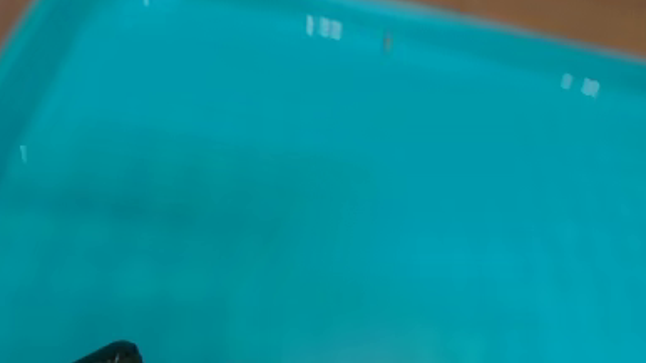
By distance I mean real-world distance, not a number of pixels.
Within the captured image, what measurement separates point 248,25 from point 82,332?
0.163 m

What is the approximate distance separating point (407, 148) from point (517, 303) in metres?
0.084

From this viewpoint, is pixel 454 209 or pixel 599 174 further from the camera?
pixel 599 174

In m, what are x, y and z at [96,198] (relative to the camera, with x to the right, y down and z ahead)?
(-0.078, 0.006, 0.204)

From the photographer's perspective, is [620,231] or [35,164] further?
[620,231]

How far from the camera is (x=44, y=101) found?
8.87 inches

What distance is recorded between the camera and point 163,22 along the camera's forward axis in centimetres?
26.7

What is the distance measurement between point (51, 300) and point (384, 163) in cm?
13.1

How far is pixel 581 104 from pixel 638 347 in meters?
0.144

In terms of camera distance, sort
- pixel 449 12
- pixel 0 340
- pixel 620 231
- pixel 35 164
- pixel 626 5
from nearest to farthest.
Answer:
1. pixel 0 340
2. pixel 35 164
3. pixel 620 231
4. pixel 449 12
5. pixel 626 5

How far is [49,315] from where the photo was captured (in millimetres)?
176

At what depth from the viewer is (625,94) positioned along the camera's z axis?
304 millimetres

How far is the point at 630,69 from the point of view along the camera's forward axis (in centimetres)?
30.4

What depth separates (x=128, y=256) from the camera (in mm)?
191

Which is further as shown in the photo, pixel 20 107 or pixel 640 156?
pixel 640 156

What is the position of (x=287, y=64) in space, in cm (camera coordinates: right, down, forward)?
(-1.6, -5.6, 26.5)

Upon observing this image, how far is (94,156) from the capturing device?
21.4cm

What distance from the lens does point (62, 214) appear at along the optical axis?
197 millimetres

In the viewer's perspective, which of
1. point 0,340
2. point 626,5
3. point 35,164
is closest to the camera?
point 0,340

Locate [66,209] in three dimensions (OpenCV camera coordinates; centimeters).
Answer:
(-8.5, 1.0, 19.8)

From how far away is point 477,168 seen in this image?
0.804 feet

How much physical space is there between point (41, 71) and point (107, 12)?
0.050 meters

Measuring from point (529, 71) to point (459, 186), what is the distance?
10.8cm
